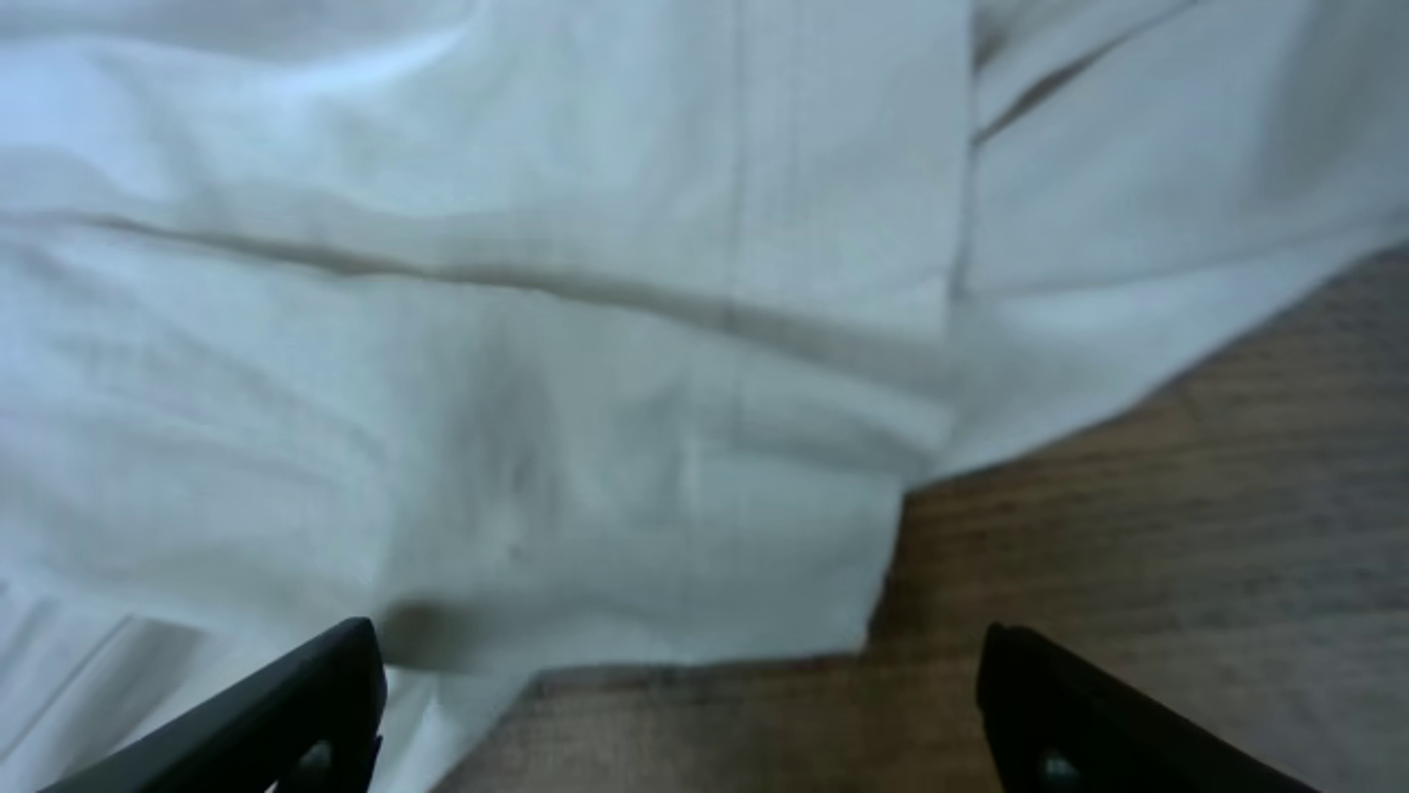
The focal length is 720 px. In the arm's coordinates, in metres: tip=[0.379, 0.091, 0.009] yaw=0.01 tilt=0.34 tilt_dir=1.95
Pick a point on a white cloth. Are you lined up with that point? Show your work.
White cloth: at (525, 296)
Going straight down, the gripper lands at: (710, 608)
Offset right in the image ≈ -0.029 m
Offset up in the image ≈ 0.047 m
Image right, in the arm's axes = (cos(yaw), sin(yaw)) = (cos(0.01), sin(0.01)) = (1.000, 0.010)
Image up, in the arm's axes = (-sin(yaw), cos(yaw)) = (-0.010, 1.000)
Move = offset right × image right + offset up × image up = -0.029 × (1.000, 0.010) + 0.047 × (-0.010, 1.000) = (-0.029, 0.047) m
Target = tip + move = (0.379, 0.091) + (-0.029, 0.047) = (0.350, 0.138) m
Distance to move = √((-0.029)² + 0.047²) = 0.055 m
Lined up (within 0.02 m)? 0.055 ≥ 0.02, so no
